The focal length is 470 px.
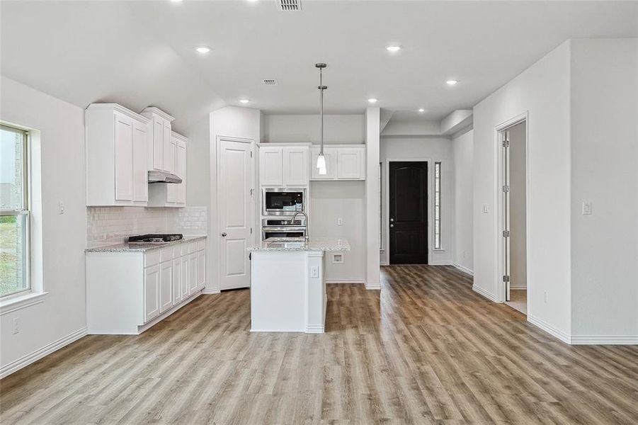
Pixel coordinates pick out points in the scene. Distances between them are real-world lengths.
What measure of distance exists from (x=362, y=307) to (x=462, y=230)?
437 centimetres

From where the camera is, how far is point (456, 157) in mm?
9875

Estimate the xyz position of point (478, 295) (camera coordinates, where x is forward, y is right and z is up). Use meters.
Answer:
(6.88, 2.35, -1.22)

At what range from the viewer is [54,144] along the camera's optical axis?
4234 millimetres

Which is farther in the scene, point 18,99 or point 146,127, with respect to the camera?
point 146,127

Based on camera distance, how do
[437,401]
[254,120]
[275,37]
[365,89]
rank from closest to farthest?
[437,401], [275,37], [365,89], [254,120]

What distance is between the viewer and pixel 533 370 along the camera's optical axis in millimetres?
3695

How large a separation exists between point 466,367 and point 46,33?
4.12 m

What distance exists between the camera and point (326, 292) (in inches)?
281

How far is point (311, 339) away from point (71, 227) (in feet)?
8.52

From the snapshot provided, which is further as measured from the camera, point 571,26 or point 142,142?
point 142,142

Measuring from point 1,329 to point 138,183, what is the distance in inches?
85.0

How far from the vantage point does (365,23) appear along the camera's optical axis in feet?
13.5

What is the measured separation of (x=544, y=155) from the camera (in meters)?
4.91

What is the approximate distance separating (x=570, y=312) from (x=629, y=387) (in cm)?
111

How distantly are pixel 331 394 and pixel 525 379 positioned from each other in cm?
149

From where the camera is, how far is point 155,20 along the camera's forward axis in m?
3.98

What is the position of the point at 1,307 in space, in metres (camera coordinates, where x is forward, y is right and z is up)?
(3.54, -2.41, -0.72)

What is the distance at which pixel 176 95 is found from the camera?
5.81 meters

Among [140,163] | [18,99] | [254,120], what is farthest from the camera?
[254,120]

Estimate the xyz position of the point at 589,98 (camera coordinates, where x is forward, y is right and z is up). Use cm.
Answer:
(441, 256, 107)

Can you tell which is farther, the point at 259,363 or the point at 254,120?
the point at 254,120

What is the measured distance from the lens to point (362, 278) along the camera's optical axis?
7961 mm
